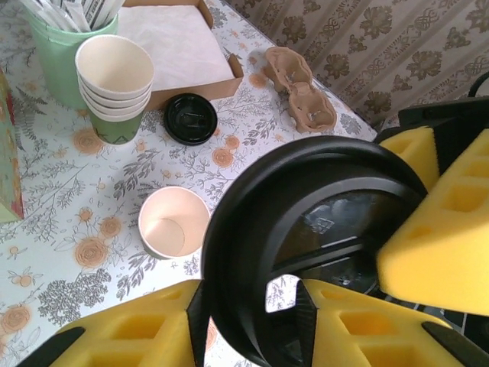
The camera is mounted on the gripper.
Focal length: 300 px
Prompt: Rotate the picture so its left edge becomes the top. Is the black lid at (306, 214) now below or above the lone cup at (174, 225)?
Response: Below

Prompt: In photo terms, if a rope tied to the green holder at (65, 57) is pulled leftwards, does the green holder at (65, 57) move toward the centre or away from the centre?
Response: Away from the centre

Prompt: Which would be the incorrect pick if the instruction was 'take the one on the right in this view', the black lid at (306, 214) or the lone cup at (174, 225)?
Response: The lone cup

